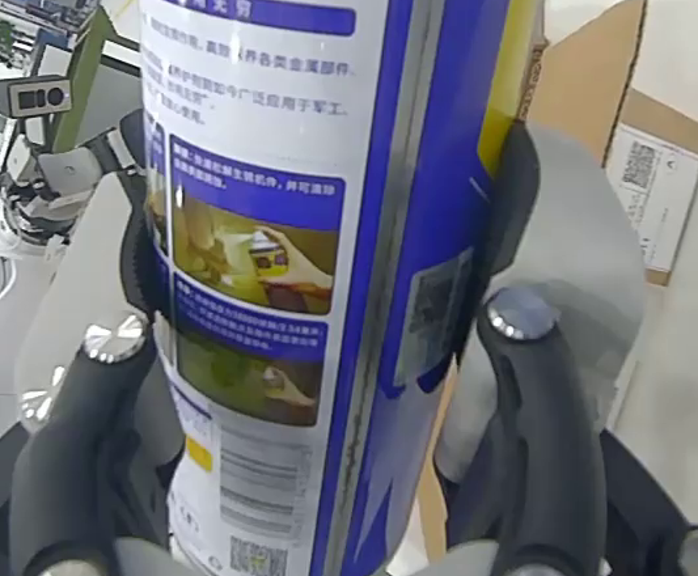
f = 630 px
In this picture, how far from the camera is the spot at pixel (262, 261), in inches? Around 3.6 inches.
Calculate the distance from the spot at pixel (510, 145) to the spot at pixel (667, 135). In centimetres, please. Around 31.5 centimetres.
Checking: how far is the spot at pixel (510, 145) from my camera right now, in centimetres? Around 10.2 centimetres.
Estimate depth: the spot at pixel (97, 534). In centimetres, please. Around 6.9 centimetres.
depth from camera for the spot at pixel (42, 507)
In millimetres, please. Around 70 millimetres.
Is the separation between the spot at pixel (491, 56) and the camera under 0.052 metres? Nope.
